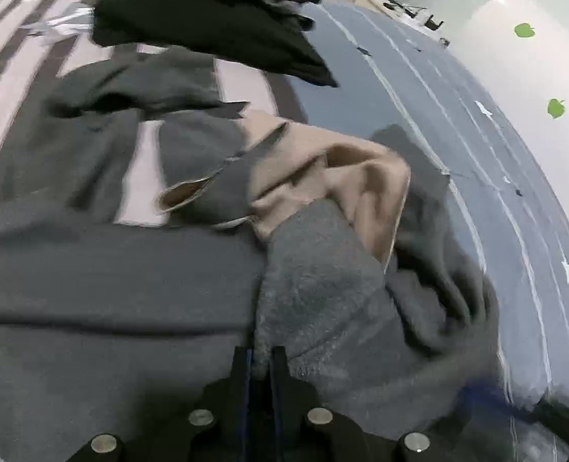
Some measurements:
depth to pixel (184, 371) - 0.15 metres
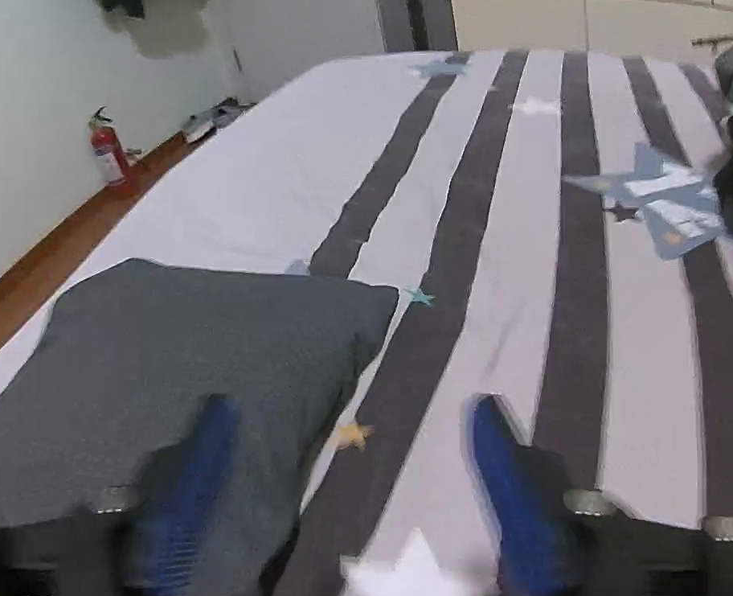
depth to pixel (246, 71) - 2.14 metres
